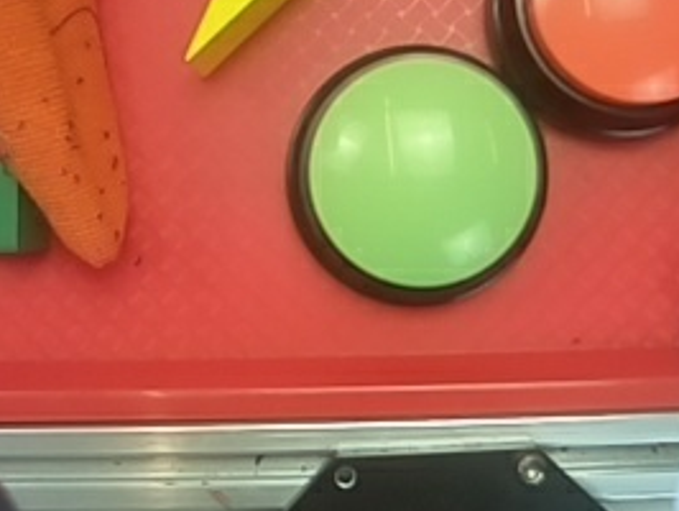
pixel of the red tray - (350, 338)
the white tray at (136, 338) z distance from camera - Can't see any white tray
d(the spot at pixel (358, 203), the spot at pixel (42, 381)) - 12.3 centimetres
